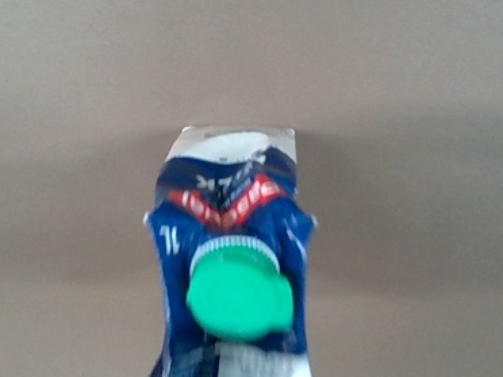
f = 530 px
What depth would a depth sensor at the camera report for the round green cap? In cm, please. 17.5 centimetres
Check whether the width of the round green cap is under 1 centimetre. nope
